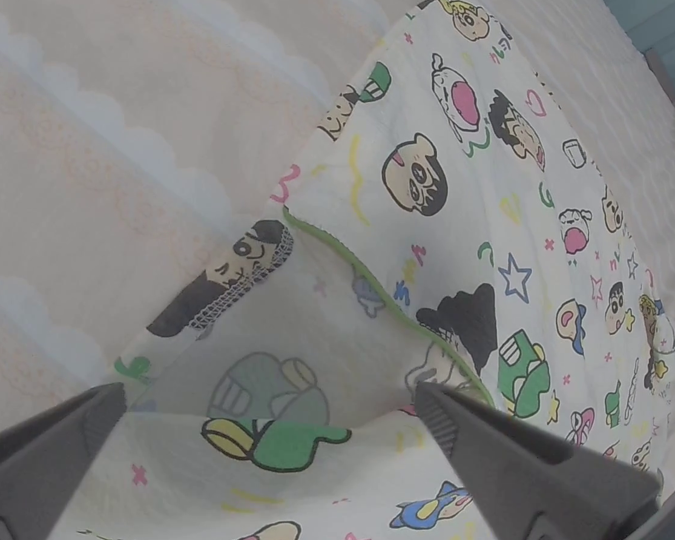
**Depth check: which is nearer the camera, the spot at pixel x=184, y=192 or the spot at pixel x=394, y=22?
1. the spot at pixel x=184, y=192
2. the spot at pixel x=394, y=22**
1.

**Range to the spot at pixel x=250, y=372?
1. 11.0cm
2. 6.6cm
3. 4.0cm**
1.

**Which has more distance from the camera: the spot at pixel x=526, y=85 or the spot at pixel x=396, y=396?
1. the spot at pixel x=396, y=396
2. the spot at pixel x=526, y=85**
2.

